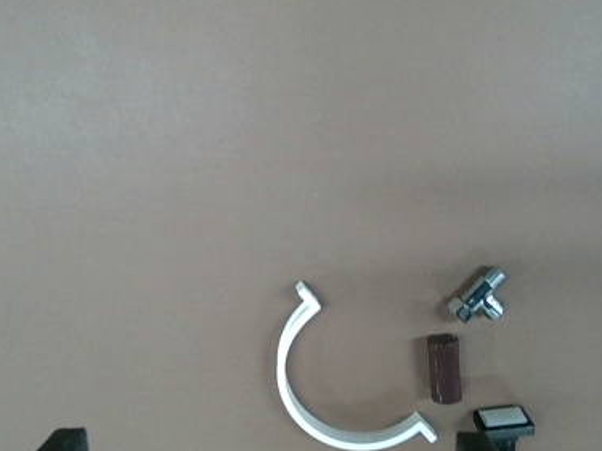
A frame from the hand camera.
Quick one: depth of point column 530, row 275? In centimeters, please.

59.2 cm

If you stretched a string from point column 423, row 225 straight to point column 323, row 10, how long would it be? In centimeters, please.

21.5 cm

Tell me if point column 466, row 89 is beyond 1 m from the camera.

no

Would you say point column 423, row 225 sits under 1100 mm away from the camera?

yes

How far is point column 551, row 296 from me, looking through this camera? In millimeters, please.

595 mm

